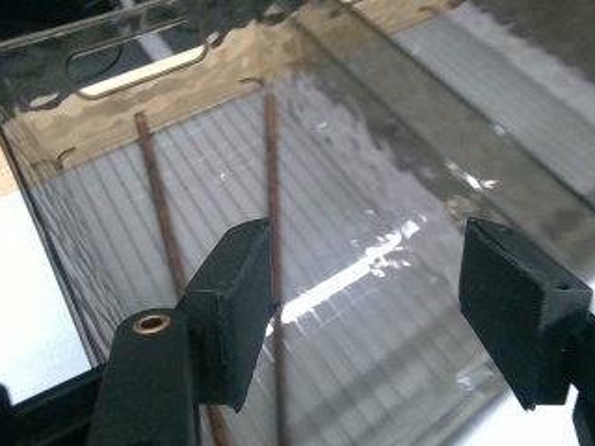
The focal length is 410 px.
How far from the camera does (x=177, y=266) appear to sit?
22.9 cm

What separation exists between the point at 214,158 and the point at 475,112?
16.1cm

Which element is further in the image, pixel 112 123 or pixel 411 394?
pixel 112 123

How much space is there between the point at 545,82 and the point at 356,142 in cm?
18.8

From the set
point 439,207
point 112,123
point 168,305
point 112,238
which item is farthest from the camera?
point 112,123

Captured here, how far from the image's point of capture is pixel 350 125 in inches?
8.93

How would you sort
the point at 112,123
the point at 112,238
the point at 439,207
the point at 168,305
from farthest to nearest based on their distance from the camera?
the point at 112,123, the point at 112,238, the point at 168,305, the point at 439,207

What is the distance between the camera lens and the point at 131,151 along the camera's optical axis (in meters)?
0.273

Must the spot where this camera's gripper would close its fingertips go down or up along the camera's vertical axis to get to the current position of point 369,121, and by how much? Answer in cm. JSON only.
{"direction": "up", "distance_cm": 6.0}

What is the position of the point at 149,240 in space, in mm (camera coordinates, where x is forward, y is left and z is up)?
(239, 84, -10)

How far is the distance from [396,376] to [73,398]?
0.541 feet

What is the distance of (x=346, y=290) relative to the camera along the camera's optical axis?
0.723 ft

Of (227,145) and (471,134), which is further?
(227,145)

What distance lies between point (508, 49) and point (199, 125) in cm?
25.4

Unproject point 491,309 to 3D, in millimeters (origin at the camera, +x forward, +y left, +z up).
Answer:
(84, -42, -19)

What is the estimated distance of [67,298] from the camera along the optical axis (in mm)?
142

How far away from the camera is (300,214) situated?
0.805ft

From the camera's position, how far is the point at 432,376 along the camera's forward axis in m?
0.197

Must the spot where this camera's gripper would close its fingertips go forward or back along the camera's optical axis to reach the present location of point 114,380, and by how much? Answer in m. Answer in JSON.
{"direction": "back", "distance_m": 0.055}

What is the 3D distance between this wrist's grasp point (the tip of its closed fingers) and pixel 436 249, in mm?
113

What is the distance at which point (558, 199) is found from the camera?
0.550 ft

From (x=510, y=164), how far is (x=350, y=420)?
14.3cm

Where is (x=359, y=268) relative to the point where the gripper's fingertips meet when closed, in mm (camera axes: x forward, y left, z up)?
(114, -16, -18)

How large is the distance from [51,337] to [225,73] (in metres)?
0.194

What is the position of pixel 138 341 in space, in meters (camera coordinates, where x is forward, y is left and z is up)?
(0.065, 0.025, -0.019)

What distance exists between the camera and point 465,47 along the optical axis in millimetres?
328

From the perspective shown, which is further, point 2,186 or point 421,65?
point 2,186
